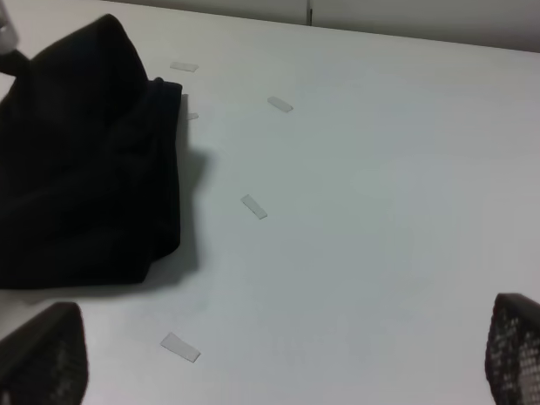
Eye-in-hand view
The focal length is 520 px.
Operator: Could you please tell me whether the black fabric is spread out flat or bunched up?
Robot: The black fabric is bunched up.
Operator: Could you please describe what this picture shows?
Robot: A bunched-up piece of black fabric lies on a white surface marked with several small pale strips, with dark gripper parts visible at the lower corners.
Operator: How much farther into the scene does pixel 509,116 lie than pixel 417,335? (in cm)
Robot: approximately 15.5 cm
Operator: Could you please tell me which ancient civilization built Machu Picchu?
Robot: Machu Picchu was built by the Inca.
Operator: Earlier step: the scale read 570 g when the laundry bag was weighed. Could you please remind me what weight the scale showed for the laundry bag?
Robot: 570 g
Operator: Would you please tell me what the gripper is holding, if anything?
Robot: The gripper does not appear to be holding anything.
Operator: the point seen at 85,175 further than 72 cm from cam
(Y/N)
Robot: N
